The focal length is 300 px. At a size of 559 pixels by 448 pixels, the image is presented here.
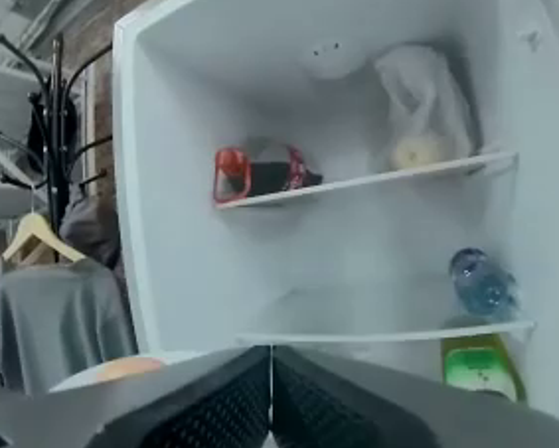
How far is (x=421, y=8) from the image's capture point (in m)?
0.311

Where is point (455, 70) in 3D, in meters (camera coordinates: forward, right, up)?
(0.388, 0.271, 0.234)

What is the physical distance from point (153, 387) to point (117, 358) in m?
0.539

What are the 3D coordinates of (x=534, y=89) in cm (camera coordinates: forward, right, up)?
(21.3, 23.7, 12.2)

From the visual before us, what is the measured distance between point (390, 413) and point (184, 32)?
0.415 m

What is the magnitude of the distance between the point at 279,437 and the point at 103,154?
1.033 m

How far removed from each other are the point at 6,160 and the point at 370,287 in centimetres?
116.6

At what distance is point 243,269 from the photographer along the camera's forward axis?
495 mm

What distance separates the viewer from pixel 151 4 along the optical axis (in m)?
0.300

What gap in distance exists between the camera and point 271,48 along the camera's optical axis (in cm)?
38.2

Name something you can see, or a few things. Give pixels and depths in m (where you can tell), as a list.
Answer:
- egg (129, 366)
- pale bag (425, 111): 0.401 m

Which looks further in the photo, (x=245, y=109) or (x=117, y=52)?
(x=245, y=109)

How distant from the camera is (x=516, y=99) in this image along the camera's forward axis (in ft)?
0.845

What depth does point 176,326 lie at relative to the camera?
34.3 centimetres

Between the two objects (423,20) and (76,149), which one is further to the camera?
(76,149)

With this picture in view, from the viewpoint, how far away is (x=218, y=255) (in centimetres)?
43.5

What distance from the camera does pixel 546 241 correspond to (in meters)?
0.248
